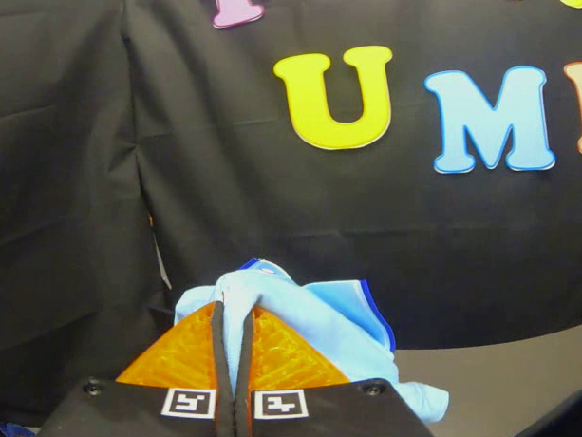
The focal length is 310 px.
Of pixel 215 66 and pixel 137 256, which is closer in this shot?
pixel 215 66

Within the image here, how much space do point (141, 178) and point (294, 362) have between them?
93.0 cm

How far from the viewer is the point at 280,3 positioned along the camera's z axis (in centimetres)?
68.9

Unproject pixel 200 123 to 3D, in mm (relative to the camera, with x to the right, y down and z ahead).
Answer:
(-263, -319, 850)

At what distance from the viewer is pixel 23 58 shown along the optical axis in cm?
50.9

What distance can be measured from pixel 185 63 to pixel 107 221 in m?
0.612

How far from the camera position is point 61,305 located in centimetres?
70.6

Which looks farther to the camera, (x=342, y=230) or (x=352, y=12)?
(x=342, y=230)

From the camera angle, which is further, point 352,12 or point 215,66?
point 215,66

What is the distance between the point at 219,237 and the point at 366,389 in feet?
3.033

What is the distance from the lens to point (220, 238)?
3.179 feet

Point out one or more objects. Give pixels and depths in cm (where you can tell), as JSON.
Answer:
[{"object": "light blue garment", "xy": [323, 322]}, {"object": "black cloth wall", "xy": [5, 161], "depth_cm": 53.4}]

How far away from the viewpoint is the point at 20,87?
20.81 inches

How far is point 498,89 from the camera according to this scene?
63.9 centimetres

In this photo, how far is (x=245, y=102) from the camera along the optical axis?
82.6 centimetres

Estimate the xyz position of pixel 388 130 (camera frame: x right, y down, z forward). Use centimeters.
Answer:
(27.3, -26.3, 78.6)

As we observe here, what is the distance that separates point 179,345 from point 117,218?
2.866 ft

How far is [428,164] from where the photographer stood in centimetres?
79.1
